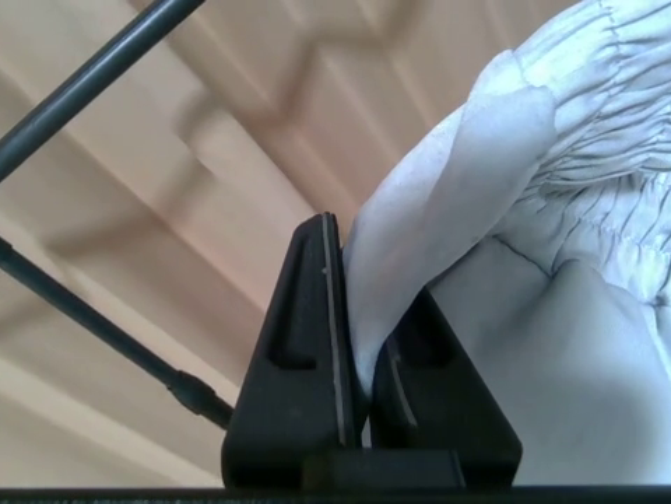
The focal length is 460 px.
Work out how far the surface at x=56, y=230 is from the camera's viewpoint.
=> 21 inches
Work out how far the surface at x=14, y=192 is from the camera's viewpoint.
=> 19 inches
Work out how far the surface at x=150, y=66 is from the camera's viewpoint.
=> 18 inches
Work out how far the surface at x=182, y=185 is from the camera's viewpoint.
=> 24 inches
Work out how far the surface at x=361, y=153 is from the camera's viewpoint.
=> 26 inches
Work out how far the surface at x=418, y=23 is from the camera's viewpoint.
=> 23 inches
